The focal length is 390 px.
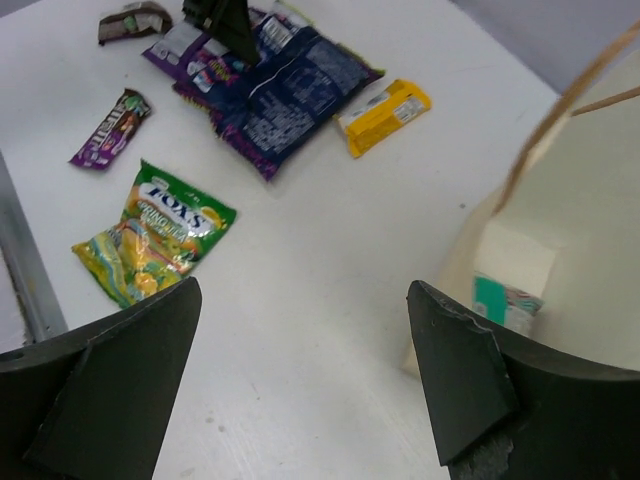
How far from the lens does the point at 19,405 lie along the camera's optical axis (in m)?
0.061

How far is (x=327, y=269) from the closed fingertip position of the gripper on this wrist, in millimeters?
319

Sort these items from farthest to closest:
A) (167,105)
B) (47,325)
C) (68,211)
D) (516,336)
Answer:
1. (167,105)
2. (68,211)
3. (47,325)
4. (516,336)

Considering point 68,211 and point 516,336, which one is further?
point 68,211

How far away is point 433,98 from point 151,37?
17.89 inches

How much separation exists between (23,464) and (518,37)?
0.684 m

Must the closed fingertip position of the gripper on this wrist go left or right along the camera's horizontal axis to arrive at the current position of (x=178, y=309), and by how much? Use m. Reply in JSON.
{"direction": "left", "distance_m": 0.040}

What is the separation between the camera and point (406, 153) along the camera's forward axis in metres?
0.518

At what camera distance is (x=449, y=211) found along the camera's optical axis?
1.589 ft

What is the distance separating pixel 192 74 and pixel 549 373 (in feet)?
2.008

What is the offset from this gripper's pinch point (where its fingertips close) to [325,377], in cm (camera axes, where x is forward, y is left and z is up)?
(27.5, -1.2, -12.6)

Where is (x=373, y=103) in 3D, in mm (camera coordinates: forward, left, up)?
(525, -71, 191)

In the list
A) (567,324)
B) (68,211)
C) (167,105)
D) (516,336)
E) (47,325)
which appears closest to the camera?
(516,336)

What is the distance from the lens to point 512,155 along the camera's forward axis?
1.664 feet

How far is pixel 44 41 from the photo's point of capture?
63.5 centimetres

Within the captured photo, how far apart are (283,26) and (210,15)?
0.376ft

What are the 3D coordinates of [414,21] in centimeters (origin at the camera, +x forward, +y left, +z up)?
(60.1, -14.6, 34.8)

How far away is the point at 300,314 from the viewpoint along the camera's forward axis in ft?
1.477

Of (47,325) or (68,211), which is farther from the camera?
(68,211)

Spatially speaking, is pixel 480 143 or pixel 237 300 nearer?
pixel 237 300

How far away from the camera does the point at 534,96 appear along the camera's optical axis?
539 millimetres

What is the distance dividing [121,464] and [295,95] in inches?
18.67

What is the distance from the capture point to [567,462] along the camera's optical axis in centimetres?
6.0

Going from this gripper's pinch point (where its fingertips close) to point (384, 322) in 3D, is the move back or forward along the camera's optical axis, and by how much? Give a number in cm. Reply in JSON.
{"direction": "forward", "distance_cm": 29.1}

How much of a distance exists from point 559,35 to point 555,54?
1.02 inches

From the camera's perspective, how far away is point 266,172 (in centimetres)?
49.1

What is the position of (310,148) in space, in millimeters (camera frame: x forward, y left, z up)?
(530, 13, 132)
